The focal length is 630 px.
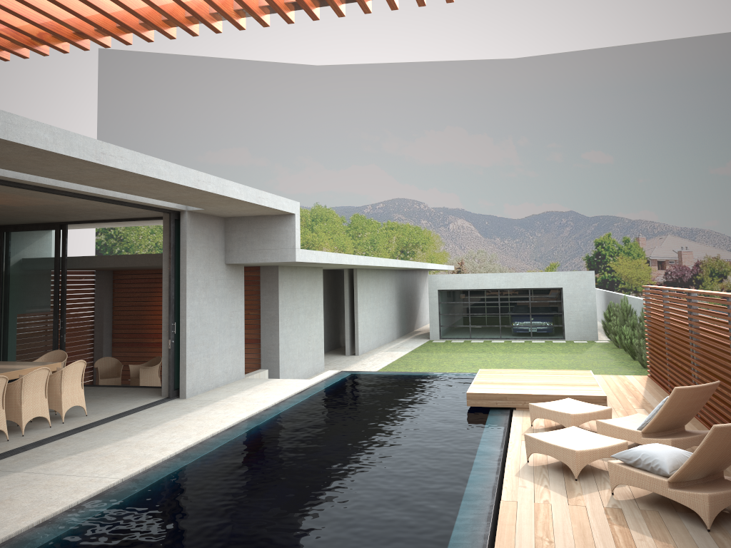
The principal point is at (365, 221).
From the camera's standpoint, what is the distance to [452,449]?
733 cm

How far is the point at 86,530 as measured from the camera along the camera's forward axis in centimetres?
518

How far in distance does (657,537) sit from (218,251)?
361 inches

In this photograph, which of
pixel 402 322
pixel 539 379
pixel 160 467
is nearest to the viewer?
pixel 160 467

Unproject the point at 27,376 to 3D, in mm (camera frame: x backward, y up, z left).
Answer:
(-8446, -2080, 4525)

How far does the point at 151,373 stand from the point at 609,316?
17326mm

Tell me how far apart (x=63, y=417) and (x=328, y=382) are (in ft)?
15.9

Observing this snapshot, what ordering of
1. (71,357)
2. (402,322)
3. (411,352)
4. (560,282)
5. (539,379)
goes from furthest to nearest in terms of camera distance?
(402,322) > (560,282) > (411,352) > (71,357) > (539,379)

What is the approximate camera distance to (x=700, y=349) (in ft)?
27.1

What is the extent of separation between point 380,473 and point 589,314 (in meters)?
20.9

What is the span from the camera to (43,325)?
12649mm

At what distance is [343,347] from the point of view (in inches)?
958

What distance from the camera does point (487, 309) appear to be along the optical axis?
26.6 metres

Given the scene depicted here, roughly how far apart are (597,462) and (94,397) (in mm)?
8422

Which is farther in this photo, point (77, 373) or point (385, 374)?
point (385, 374)

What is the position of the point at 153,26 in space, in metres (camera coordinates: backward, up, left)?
(-2.64, 0.82, 0.89)

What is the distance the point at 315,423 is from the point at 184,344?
3326 millimetres

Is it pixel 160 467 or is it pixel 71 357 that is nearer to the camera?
pixel 160 467

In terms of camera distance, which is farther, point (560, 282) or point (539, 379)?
point (560, 282)

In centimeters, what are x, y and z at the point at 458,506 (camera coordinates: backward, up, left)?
(-553, -250, -82)

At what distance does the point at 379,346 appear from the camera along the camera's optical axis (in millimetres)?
24484

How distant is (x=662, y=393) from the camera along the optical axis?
10397mm

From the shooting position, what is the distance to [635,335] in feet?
62.0
